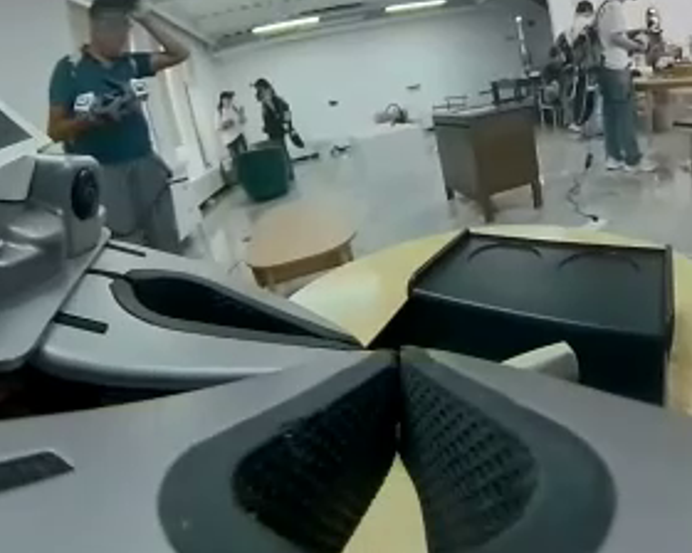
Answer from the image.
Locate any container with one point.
(552, 302)
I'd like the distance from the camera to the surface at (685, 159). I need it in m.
2.48 metres
